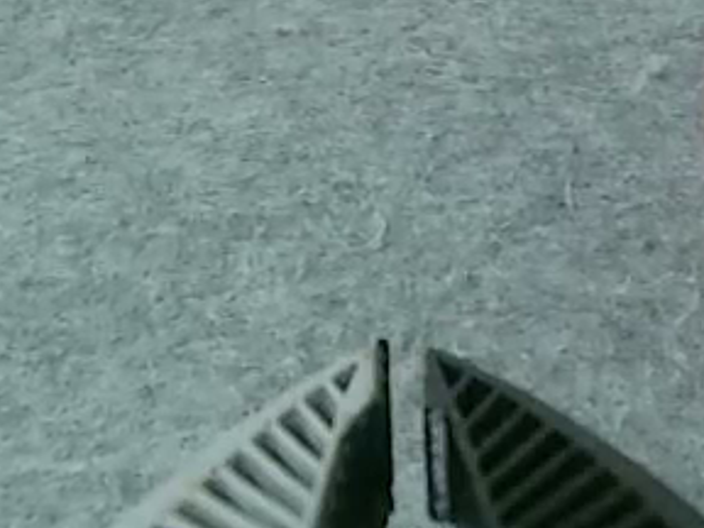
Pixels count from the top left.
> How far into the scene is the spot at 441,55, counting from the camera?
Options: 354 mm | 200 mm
354 mm
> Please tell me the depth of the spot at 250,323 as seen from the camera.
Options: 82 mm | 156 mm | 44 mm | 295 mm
295 mm
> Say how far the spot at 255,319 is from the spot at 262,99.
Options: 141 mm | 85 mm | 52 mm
85 mm
